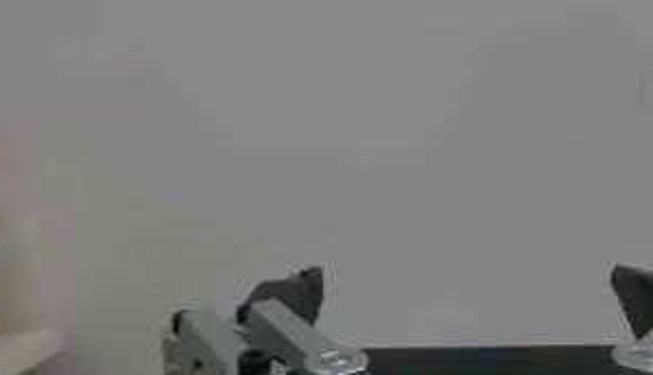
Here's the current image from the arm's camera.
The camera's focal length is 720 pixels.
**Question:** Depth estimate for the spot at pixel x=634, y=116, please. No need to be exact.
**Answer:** ~0.61 m

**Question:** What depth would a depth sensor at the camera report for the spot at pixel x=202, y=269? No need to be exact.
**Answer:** ~0.72 m

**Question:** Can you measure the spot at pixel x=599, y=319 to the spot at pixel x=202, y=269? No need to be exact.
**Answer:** ~0.38 m

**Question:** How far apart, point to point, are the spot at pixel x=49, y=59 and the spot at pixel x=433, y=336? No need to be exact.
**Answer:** ~0.45 m

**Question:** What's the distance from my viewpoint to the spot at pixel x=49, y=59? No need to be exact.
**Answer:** ~0.73 m

